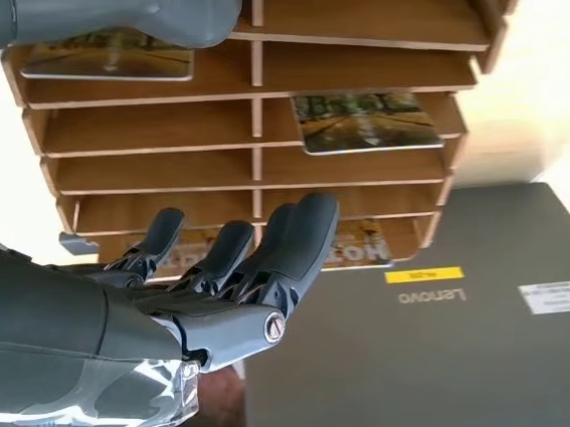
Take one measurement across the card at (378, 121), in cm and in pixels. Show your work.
Physical span: about 5.5 cm
Edge pixels: (299, 126), (431, 118)
Span in pixels = sqrt((431 - 299)^2 + (126 - 118)^2) = 132 px
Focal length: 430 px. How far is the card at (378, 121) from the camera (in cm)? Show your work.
Depth = focal length * physical span / span in pixels = 430 * 5.5 / 132 = 17.9 cm
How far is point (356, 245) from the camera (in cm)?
22.1
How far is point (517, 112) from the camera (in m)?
0.381
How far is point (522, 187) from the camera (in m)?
0.474
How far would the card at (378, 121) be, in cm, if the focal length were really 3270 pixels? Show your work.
Depth = focal length * physical span / span in pixels = 3270 * 5.5 / 132 = 136.2 cm
